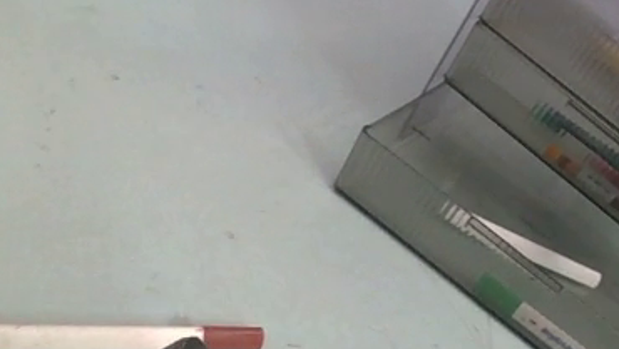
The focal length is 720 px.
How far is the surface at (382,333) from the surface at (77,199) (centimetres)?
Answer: 17.3
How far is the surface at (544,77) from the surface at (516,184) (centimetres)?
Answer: 8.6
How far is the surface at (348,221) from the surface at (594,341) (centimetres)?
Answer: 17.1
